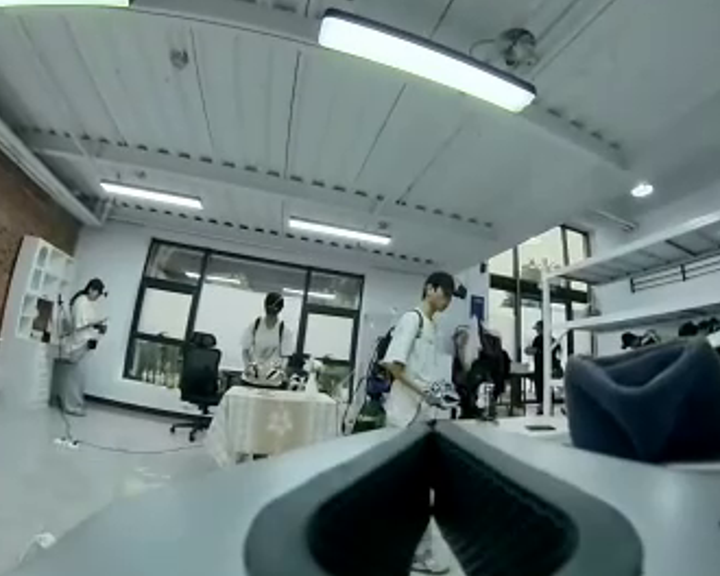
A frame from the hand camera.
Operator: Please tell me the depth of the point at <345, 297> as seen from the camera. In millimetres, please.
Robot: 5405 millimetres
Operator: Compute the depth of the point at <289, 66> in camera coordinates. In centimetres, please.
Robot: 195.9 centimetres
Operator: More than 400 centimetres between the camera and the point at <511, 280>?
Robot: yes
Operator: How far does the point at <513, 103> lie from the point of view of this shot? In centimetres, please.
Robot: 152.1 centimetres
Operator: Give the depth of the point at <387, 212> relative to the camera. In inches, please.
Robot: 145.4 inches
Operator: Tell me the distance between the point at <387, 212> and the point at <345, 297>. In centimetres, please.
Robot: 206.5 centimetres
